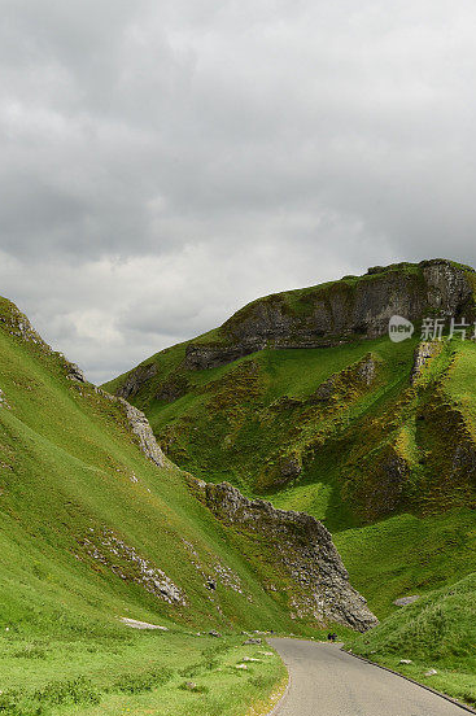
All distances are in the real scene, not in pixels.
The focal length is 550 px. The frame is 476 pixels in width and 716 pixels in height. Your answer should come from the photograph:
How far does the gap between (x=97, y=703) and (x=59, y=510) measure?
4120 cm

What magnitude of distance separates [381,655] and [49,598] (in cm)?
2679

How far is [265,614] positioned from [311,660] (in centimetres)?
3267

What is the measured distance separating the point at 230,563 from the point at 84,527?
27.0 m

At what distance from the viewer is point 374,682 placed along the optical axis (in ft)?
107

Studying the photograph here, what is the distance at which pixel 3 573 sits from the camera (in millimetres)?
39591

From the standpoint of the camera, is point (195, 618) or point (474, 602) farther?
point (195, 618)

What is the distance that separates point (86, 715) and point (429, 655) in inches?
1235

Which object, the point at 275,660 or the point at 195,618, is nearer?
the point at 275,660

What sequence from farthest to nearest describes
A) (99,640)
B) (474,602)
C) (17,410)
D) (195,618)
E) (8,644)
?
(17,410)
(195,618)
(474,602)
(99,640)
(8,644)

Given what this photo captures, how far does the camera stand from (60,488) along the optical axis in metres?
59.7

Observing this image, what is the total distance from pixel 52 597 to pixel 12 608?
7.87 meters

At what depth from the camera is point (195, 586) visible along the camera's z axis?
6434cm

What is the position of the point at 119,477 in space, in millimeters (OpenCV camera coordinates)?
(-15502, 15718, 73511)

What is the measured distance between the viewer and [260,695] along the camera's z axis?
23392mm

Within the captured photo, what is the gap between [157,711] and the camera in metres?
17.4

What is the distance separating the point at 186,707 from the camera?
716 inches

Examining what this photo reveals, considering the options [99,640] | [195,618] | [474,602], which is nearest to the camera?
[99,640]

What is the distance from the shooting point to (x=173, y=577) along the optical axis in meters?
62.0

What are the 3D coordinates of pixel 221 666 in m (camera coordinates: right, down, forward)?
(-0.88, 16.35, 30.18)

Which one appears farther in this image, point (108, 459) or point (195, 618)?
point (108, 459)

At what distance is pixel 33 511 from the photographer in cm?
5480

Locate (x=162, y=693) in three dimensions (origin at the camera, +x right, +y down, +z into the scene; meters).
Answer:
(-2.81, 12.56, 21.40)
